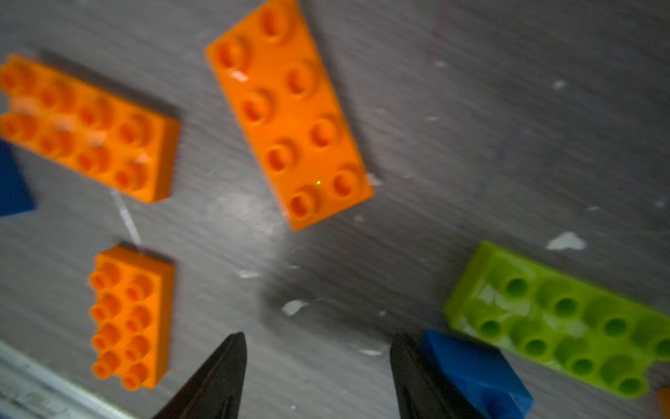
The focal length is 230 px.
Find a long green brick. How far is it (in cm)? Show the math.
Pixel: (558, 318)
Edges: (544, 366), (579, 279)
Size in the image = √((579 − 544)² + (366 − 279)²) = 94 px
True size ≈ 3.1 cm
Depth = focal length × true size ÷ size in the image = 230 × 3.1 ÷ 94 = 7.6 cm
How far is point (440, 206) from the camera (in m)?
0.084
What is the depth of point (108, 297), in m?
0.107
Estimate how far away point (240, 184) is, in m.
0.093
